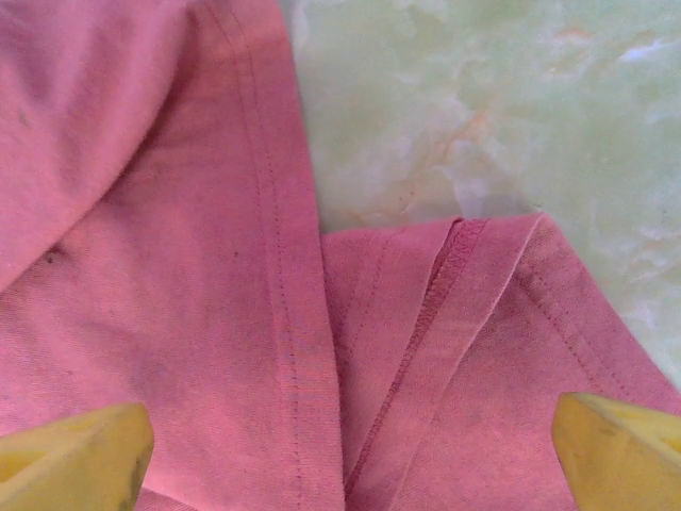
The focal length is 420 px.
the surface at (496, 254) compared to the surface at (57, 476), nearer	The surface at (57, 476)
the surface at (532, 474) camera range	13.1 cm
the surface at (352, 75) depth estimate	14.9 cm
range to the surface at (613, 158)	13.5 cm
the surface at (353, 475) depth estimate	13.5 cm
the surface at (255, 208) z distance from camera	14.9 cm
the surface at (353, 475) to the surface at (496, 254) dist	8.5 cm
